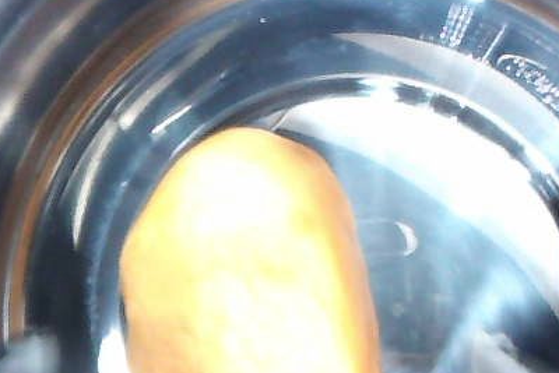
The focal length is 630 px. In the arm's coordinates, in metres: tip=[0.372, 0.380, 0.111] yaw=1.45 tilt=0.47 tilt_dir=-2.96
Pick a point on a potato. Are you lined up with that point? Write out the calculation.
Potato: at (253, 341)
Going straight down, the gripper lands at: (269, 345)
Gap right in the image: about -0.001 m
Gap up in the image: about 0.002 m
Image right, in the arm's axes = (cos(yaw), sin(yaw)) = (cos(1.45), sin(1.45)) = (0.121, 0.993)
Image up, in the arm's axes = (-sin(yaw), cos(yaw)) = (-0.993, 0.121)
Move = gap right * image right + gap up * image up = -0.001 * (0.121, 0.993) + 0.002 * (-0.993, 0.121) = (-0.002, -0.001) m
New position = tip + move = (0.372, 0.380) + (-0.002, -0.001) = (0.370, 0.379) m
Length of the move = sqrt((-0.002)^2 + (-0.001)^2) = 0.002 m
Lined up (within 0.02 m)? 0.002 < 0.02, so yes
